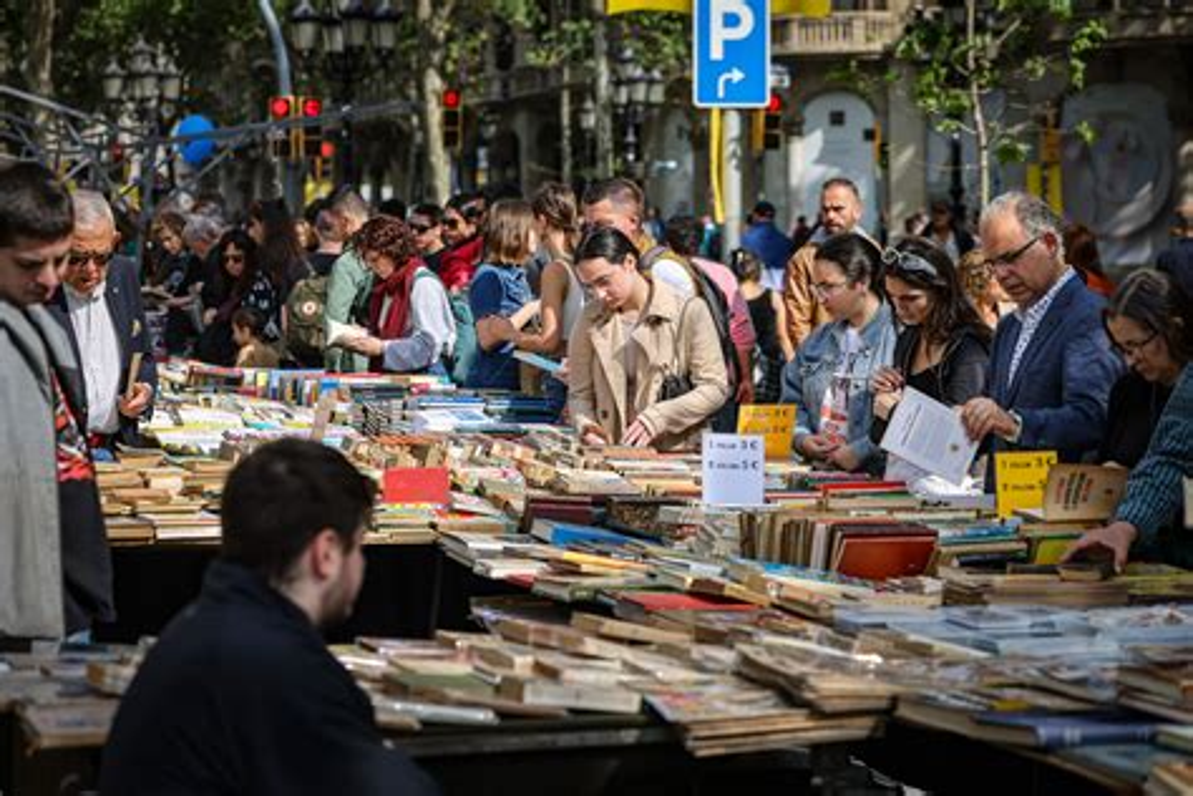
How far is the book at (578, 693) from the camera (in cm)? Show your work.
Opposite edges: (499, 691), (641, 700)
Actual span ≈ 29.0 cm
Span in pixels = √((641 - 499)² + (700 - 691)²) = 142 px
Focal length ≈ 2870 px
Depth = focal length · actual span / span in pixels = 2870 · 29.0 / 142 = 586.1 cm
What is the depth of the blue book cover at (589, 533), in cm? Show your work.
Opposite edges: (530, 529), (632, 543)
Actual span ≈ 30.5 cm
Span in pixels = √((632 - 530)² + (543 - 529)²) = 103 px
Depth = focal length · actual span / span in pixels = 2870 · 30.5 / 103 = 849.9 cm
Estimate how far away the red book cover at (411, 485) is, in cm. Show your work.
Opposite edges: (380, 486), (450, 486)
Actual span ≈ 22.8 cm
Span in pixels = 450 - 380 = 70 px
Depth = focal length · actual span / span in pixels = 2870 · 22.8 / 70 = 934.8 cm
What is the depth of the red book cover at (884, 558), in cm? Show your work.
Opposite edges: (836, 558), (933, 558)
Actual span ≈ 25.7 cm
Span in pixels = 933 - 836 = 97 px
Depth = focal length · actual span / span in pixels = 2870 · 25.7 / 97 = 760.4 cm
